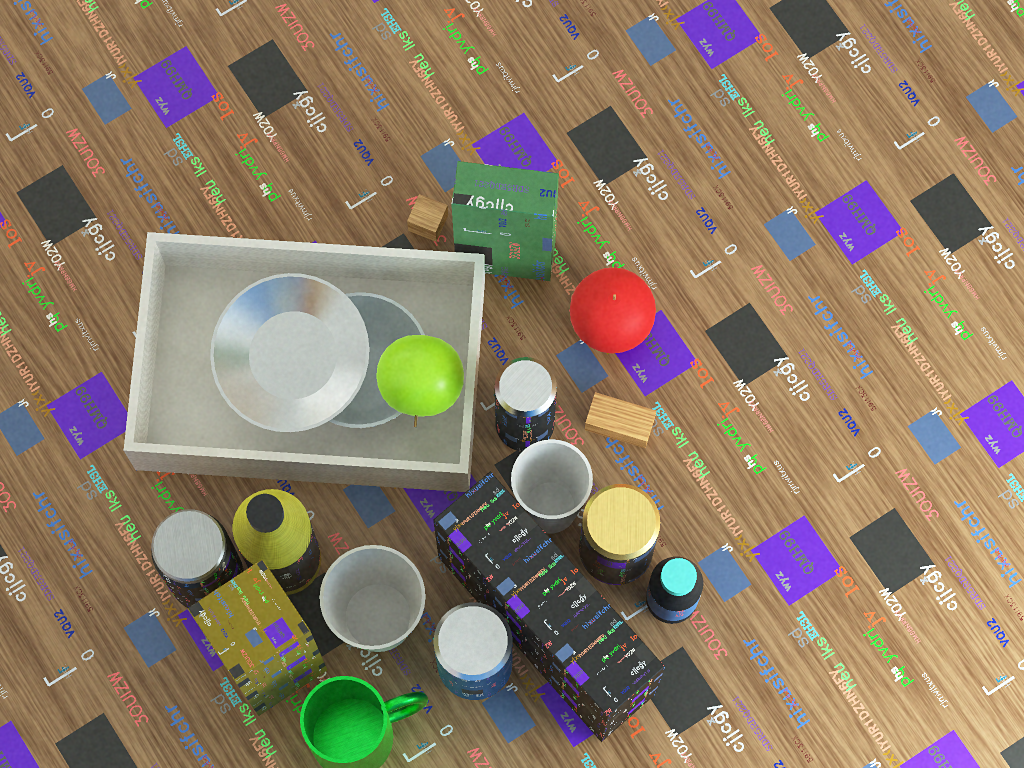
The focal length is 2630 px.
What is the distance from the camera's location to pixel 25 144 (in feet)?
7.999

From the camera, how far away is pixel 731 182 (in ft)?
7.967

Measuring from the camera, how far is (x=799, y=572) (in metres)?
2.334

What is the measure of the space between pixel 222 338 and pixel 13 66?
35.9cm

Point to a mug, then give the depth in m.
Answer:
[353,722], 2.295 m

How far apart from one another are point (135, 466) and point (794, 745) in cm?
63.2

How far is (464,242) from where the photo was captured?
232.4 cm

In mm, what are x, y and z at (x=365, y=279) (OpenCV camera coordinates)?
(-134, -95, 2401)

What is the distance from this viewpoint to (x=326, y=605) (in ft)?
7.348

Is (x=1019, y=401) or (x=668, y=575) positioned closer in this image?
(x=668, y=575)

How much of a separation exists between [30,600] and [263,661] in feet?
1.048

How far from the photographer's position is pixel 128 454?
2.299 meters

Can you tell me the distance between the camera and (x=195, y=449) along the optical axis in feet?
7.499

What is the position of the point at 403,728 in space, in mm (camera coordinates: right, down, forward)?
(-95, 301, 2298)

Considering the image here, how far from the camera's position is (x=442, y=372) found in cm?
226.0

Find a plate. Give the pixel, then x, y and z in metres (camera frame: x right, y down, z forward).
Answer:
(289,352), at (-0.197, -0.028, 2.328)

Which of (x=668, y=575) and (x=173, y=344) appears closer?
(x=668, y=575)

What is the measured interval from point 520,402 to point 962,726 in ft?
1.586
